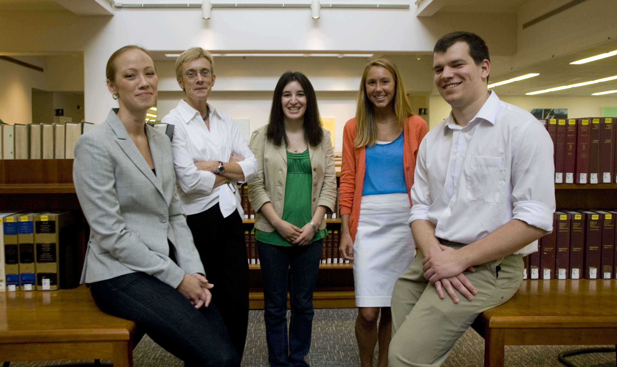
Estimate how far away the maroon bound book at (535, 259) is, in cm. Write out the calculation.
Edges: (534, 242), (534, 279)
Actual size ≈ 18.8 cm
Apparent size = 279 − 242 = 37 px
Focal length ≈ 420 px
Distance = focal length × actual size / apparent size = 420 × 18.8 / 37 = 213.4 cm
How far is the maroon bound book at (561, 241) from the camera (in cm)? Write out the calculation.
Edges: (562, 212), (562, 279)
Actual size ≈ 33.9 cm
Apparent size = 279 − 212 = 67 px
Distance = focal length × actual size / apparent size = 420 × 33.9 / 67 = 212.5 cm
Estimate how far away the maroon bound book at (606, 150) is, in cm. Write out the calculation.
Edges: (608, 117), (605, 183)
Actual size ≈ 33.3 cm
Apparent size = √((608 − 605)² + (183 − 117)²) = 66 px
Distance = focal length × actual size / apparent size = 420 × 33.3 / 66 = 211.9 cm
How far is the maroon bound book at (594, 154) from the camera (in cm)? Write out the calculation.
Edges: (595, 117), (592, 183)
Actual size ≈ 33.7 cm
Apparent size = √((595 − 592)² + (183 − 117)²) = 66 px
Distance = focal length × actual size / apparent size = 420 × 33.7 / 66 = 214.5 cm
